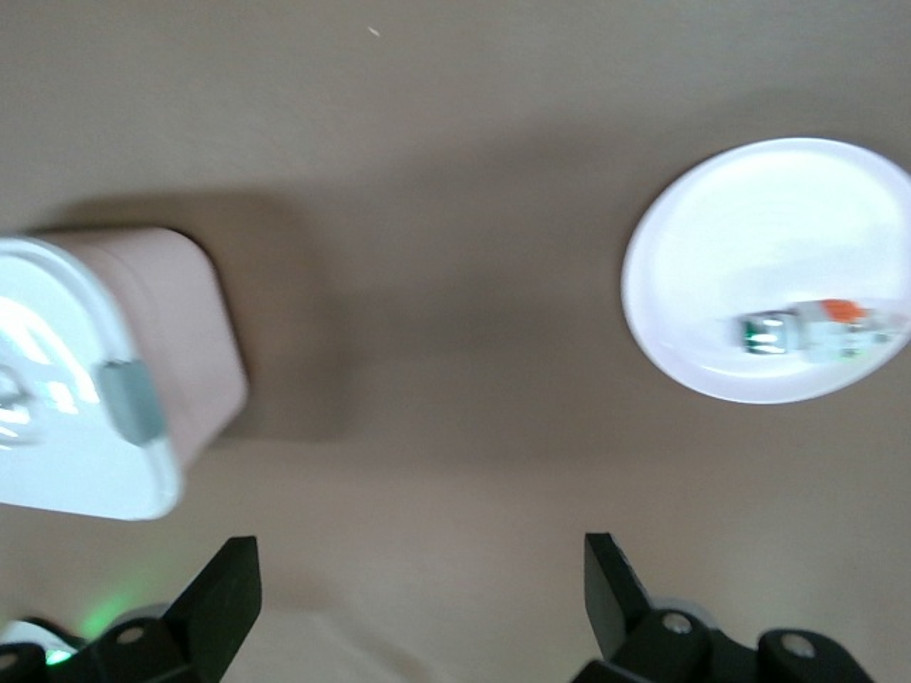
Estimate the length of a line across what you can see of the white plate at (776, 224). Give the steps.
True size ≈ 18.3 cm
Edge pixels: (766, 141), (766, 403)
Apparent size = 403 − 141 = 262 px
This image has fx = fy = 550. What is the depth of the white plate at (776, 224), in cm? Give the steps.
Distance = focal length × true size ÷ apparent size = 550 × 18.3 ÷ 262 = 38.4 cm
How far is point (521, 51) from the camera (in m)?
0.36
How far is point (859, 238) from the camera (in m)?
0.35
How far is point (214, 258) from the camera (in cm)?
50.5
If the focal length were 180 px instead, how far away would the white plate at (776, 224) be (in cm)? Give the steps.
Distance = focal length × true size ÷ apparent size = 180 × 18.3 ÷ 262 = 12.6 cm
